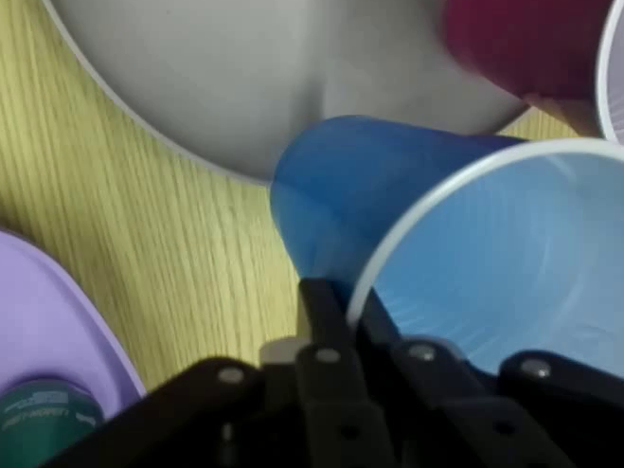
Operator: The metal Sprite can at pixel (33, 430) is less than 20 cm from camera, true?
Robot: No.
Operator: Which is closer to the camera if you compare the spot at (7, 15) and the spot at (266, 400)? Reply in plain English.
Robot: the spot at (266, 400)
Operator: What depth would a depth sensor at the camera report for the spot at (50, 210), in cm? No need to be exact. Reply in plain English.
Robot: About 28 cm.
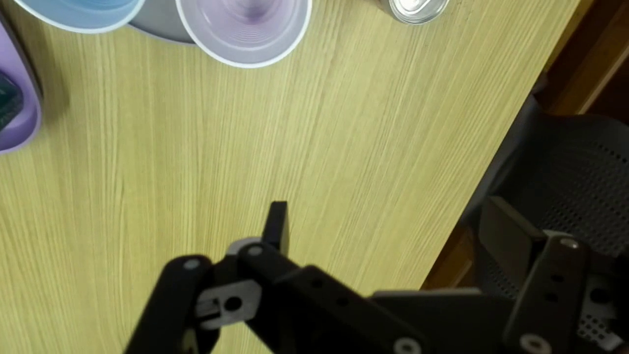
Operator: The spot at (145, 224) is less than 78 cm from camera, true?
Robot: Yes.
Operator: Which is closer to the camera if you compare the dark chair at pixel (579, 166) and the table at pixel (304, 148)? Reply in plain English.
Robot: the table
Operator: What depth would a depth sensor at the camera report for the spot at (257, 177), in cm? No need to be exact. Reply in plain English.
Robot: About 48 cm.
